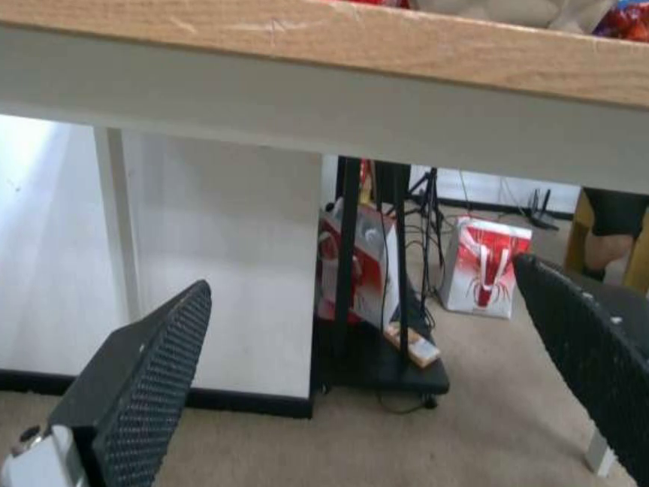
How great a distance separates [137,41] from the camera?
16.9 cm

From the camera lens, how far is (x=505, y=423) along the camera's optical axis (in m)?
1.084

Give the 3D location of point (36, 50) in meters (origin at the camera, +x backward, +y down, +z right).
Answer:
(-0.189, -0.075, -0.149)

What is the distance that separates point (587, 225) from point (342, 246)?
1.567 meters

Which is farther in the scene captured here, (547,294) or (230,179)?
(230,179)

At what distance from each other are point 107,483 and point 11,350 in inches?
48.17

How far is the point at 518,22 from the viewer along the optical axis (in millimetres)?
214

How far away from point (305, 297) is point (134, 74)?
755 millimetres

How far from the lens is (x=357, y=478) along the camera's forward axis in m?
0.885

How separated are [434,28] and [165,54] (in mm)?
128

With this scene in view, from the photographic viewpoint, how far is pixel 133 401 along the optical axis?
7.5 centimetres

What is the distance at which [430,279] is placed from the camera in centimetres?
180.1

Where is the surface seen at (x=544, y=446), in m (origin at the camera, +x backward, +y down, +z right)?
(-1.027, 0.438, 0.634)

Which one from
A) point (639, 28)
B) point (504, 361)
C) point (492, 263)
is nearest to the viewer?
point (639, 28)

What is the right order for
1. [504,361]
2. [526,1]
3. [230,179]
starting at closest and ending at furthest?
1. [526,1]
2. [230,179]
3. [504,361]

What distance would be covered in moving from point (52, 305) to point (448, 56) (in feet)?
3.595

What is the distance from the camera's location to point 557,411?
3.767 ft

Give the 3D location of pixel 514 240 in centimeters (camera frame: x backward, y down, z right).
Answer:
(-149.3, -0.6, 78.6)

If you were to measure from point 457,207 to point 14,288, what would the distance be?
281.1cm

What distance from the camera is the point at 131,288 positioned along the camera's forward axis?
85.6 centimetres

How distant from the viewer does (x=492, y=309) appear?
1572 millimetres

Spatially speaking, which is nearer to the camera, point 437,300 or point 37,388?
point 37,388

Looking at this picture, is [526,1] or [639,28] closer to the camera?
[526,1]
